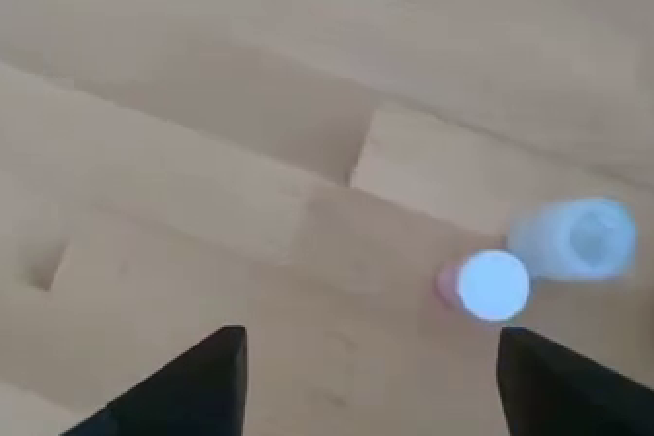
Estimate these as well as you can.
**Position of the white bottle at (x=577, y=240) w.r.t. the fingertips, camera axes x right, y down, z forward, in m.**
(0.084, -0.018, 0.126)

